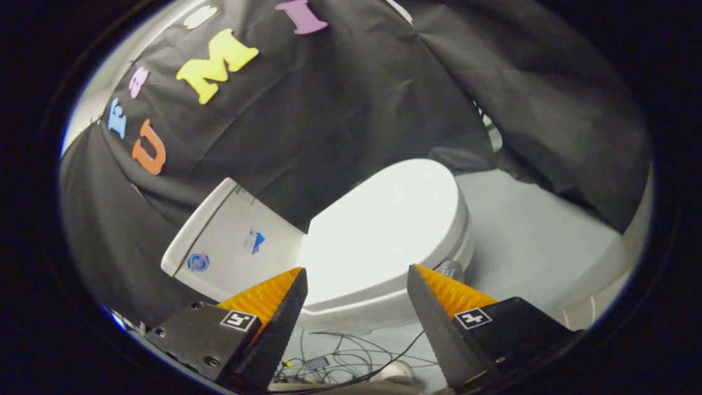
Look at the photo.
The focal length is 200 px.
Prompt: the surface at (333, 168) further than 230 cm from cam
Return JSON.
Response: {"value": false}

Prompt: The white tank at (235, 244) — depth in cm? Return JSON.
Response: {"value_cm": 42.5}

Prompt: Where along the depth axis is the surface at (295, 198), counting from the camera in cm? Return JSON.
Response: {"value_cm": 115.4}

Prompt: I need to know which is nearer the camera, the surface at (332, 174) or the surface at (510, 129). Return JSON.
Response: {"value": "surface at (510, 129)"}

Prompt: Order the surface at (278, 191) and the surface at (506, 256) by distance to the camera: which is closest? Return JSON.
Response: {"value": "surface at (506, 256)"}

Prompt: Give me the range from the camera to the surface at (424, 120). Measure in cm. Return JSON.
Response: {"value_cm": 92.8}

